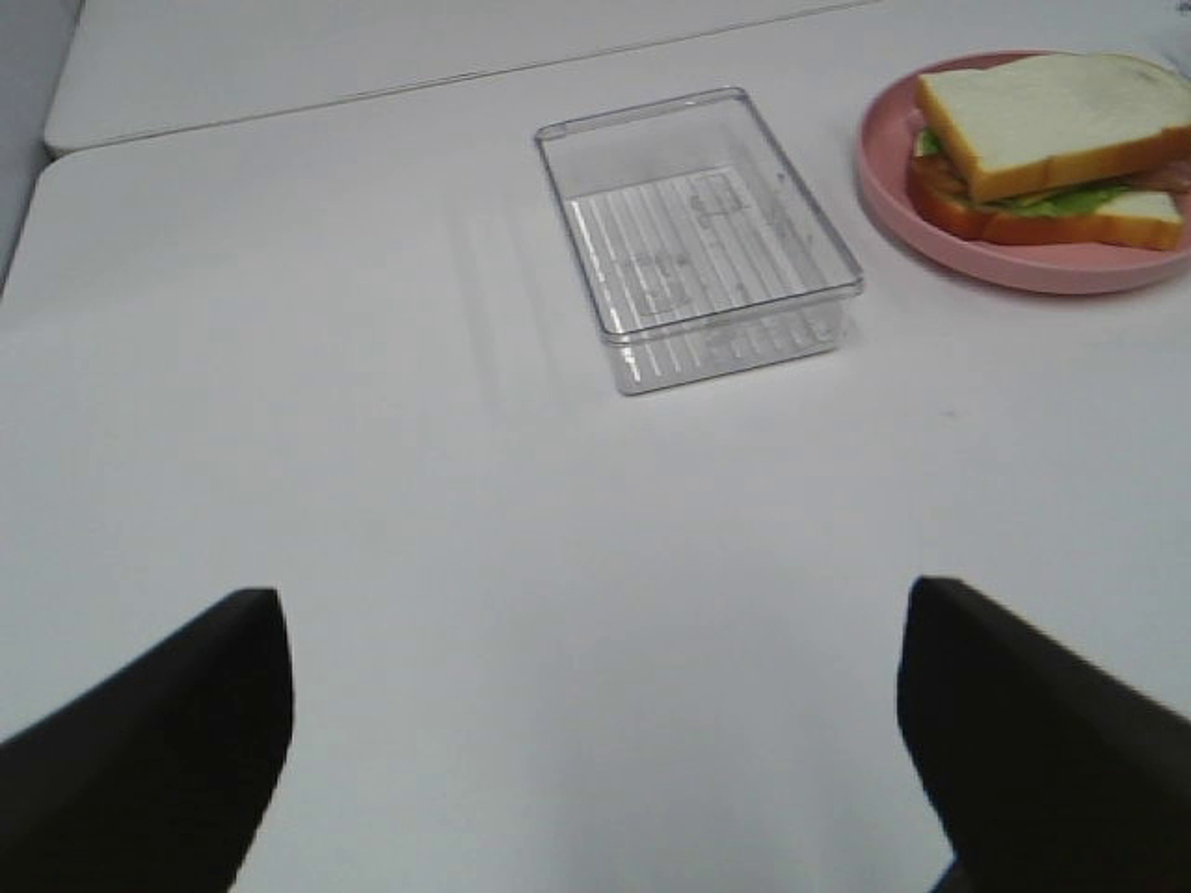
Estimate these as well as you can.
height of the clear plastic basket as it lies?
4.8 centimetres.
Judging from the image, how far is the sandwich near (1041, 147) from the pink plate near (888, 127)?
11.7 centimetres.
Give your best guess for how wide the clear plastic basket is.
13.5 centimetres.
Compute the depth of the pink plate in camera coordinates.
58.6 centimetres.
